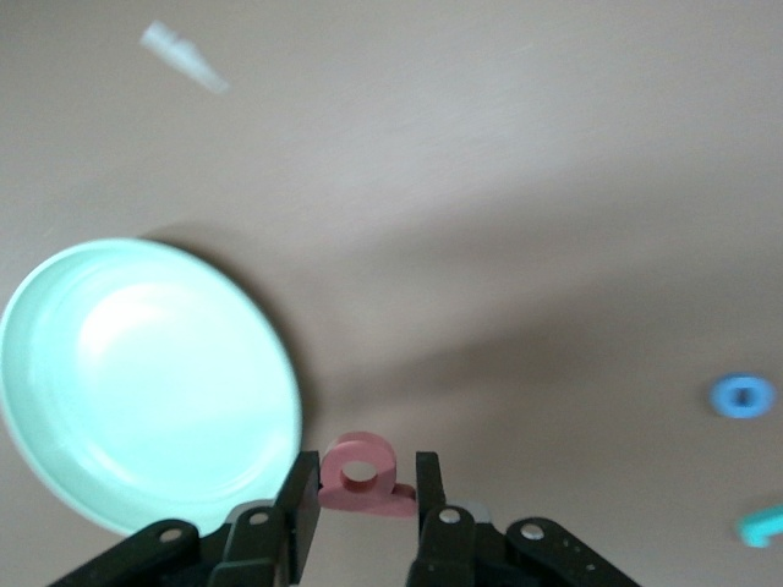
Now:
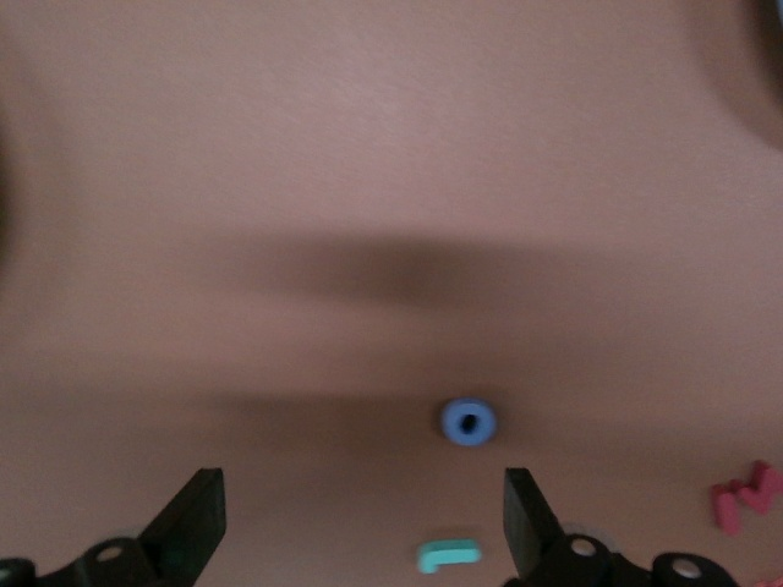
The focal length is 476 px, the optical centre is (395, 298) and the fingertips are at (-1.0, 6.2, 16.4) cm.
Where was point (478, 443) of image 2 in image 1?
[761, 412]
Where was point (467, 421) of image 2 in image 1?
[741, 395]
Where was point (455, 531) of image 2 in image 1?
[769, 499]
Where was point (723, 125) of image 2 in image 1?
out of view
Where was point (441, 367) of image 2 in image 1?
[693, 355]
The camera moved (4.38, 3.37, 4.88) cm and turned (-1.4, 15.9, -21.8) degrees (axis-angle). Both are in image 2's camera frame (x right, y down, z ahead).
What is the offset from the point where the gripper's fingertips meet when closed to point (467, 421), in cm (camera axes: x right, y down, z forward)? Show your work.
In image 1: (741, 395)
Lens distortion: small
With the camera's turn undone = (741, 395) rotated by (1.4, -15.9, 21.8) degrees = (523, 454)
Shift in x = 523 − 467 = 56 px
Pixels from centre = 523 − 395 = 128 px
Depth = (focal length × move right − pixels from centre × move ahead) ÷ shift = (476 × 4.38 − 128 × 4.88) ÷ 56 = (2084.88 − 624.64) ÷ 56 = 1460.24 ÷ 56 = 26.1 cm
Right of the camera = (x − centre x) × depth ÷ focal length = (467 − 395) × 26.1 ÷ 476 = 3.9 cm
Down from the camera = (y − centre y) × depth ÷ focal length = (421 − 298) × 26.1 ÷ 476 = 6.7 cm
From the fingertips = (right, down, depth) − fingertips = (3.9, 6.7, 26.1) − (-1.0, 6.2, 16.4) = (4.9, 0.5, 9.7) cm
If I closed now, would that point be between the fingertips? no
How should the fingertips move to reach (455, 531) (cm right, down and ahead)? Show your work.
In image 1: (769, 499)
Lens distortion: small
With the camera's turn undone = (769, 499) rotated by (1.4, -15.9, 21.8) degrees = (510, 544)
Shift in x = 510 − 455 = 55 px
Pixels from centre = 510 − 395 = 115 px
Depth = (focal length × move right − pixels from centre × move ahead) ÷ shift = (476 × 4.38 − 115 × 4.88) ÷ 55 = (2084.88 − 561.2) ÷ 55 = 1523.68 ÷ 55 = 27.7 cm
Right of the camera = (x − centre x) × depth ÷ focal length = (455 − 395) × 27.7 ÷ 476 = 3.5 cm
Down from the camera = (y − centre y) × depth ÷ focal length = (531 − 298) × 27.7 ÷ 476 = 13.6 cm
From the fingertips = (right, down, depth) − fingertips = (3.5, 13.6, 27.7) − (-1.0, 6.2, 16.4) = (4.5, 7.4, 11.3) cm
If I closed now, would that point be between the fingertips? no
